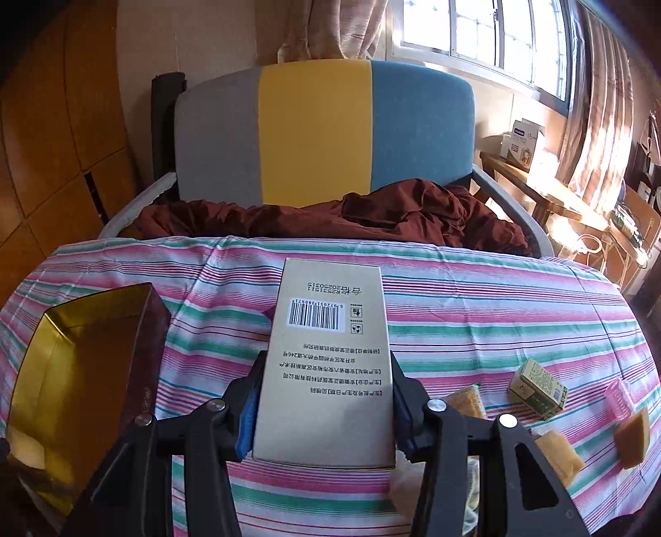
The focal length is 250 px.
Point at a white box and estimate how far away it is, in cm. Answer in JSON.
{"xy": [324, 411], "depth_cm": 8.1}
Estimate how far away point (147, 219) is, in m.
0.46
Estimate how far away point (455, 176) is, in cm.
74.0
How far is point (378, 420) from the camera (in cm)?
8.1
